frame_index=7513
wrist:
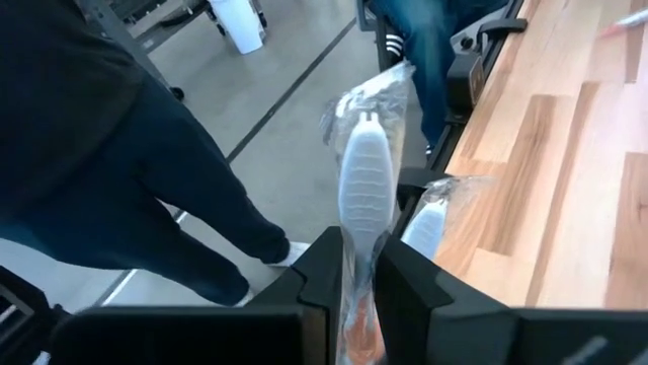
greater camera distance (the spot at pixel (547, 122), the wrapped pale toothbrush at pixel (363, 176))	spot at pixel (547, 122)
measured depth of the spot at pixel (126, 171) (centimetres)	64.1
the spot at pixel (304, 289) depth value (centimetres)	6.4
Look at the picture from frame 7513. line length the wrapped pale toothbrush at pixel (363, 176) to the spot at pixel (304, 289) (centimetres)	3.5
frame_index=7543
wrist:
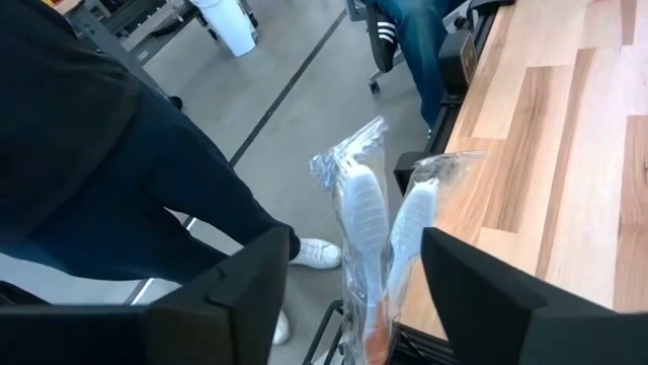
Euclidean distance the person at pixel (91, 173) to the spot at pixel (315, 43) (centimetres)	245.6
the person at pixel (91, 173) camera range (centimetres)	56.7
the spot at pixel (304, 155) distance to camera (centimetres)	190.5
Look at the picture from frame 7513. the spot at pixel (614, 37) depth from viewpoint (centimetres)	39.4
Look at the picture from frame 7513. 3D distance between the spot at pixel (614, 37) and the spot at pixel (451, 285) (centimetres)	50.2
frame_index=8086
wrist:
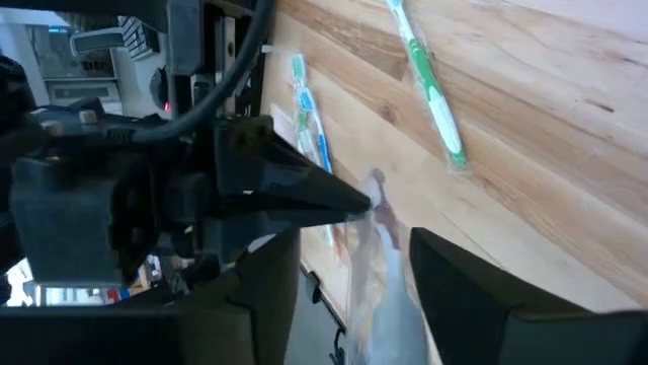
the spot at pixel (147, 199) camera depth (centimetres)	15.2
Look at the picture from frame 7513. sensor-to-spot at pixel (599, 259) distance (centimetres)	24.7
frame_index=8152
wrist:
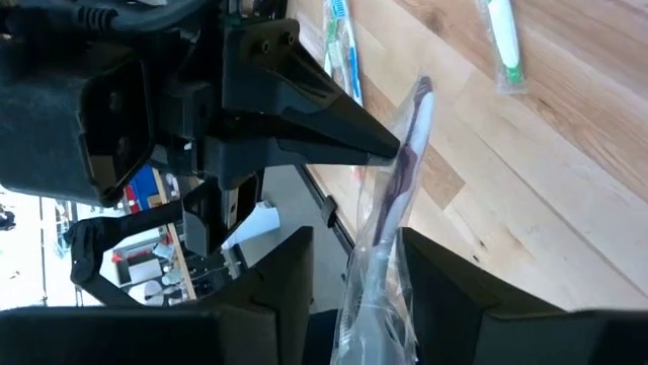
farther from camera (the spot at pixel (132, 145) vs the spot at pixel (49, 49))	spot at pixel (132, 145)
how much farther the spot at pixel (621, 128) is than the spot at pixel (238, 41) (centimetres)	8.4
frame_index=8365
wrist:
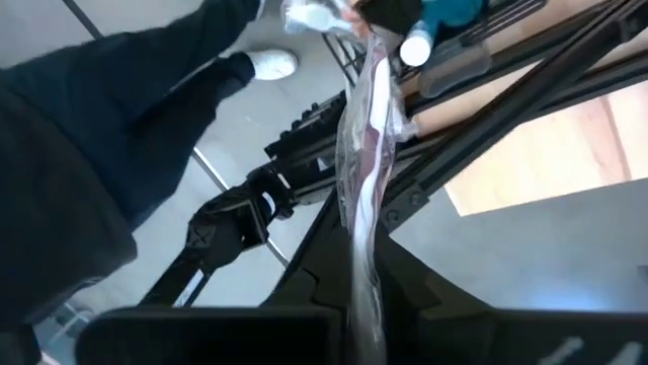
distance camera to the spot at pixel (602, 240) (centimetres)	134.3
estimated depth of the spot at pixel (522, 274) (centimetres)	158.2
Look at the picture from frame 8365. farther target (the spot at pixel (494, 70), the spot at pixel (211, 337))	spot at pixel (494, 70)
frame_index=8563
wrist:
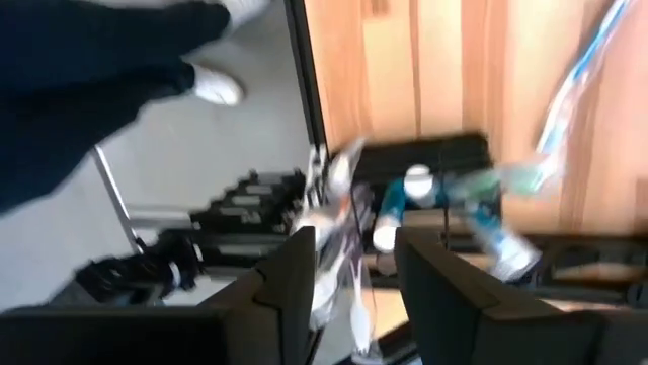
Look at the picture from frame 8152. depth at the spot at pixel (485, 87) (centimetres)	27.2
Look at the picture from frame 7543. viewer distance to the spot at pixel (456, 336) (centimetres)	8.3
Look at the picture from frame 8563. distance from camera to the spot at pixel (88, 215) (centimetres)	193.4
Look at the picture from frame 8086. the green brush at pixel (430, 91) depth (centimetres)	29.0
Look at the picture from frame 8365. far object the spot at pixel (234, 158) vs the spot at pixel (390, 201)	spot at pixel (234, 158)
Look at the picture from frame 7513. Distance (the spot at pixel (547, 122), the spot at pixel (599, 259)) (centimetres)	16.0
